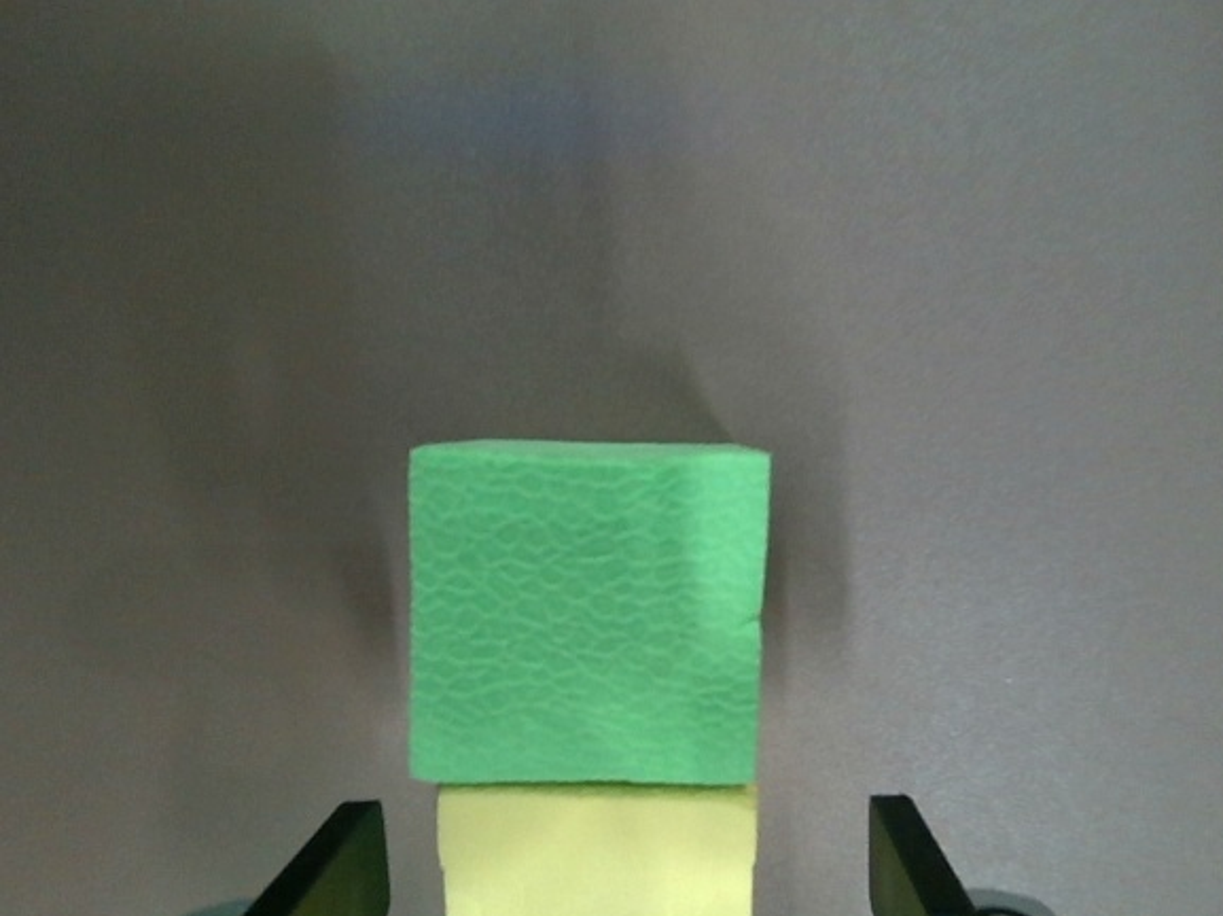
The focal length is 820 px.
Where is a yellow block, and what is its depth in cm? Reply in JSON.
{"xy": [600, 900], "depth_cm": 14.6}
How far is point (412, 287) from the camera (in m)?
0.196
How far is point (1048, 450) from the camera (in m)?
0.193
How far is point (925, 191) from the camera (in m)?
0.189
